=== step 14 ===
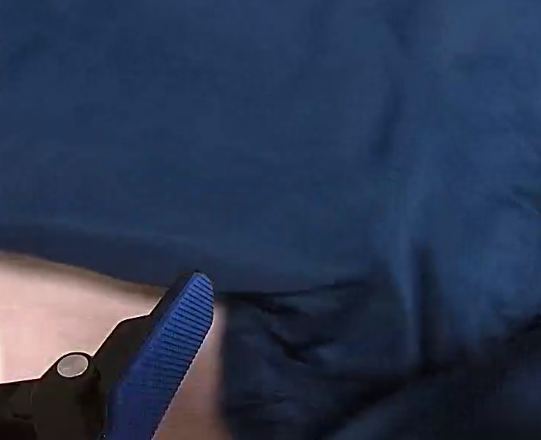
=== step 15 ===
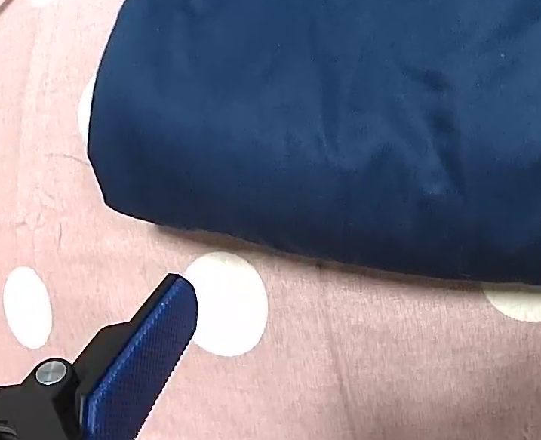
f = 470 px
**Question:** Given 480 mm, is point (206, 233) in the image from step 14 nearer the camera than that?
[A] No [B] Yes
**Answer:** [B]

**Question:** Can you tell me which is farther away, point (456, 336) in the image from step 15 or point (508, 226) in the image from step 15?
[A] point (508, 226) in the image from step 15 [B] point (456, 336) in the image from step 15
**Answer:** [B]

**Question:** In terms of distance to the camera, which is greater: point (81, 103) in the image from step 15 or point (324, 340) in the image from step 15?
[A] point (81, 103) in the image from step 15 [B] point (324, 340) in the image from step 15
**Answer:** [A]

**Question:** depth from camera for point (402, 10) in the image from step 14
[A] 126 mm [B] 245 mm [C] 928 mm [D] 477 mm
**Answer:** [B]

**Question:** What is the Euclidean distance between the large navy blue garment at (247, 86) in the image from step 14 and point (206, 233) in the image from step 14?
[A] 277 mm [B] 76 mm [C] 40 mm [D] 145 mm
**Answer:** [B]

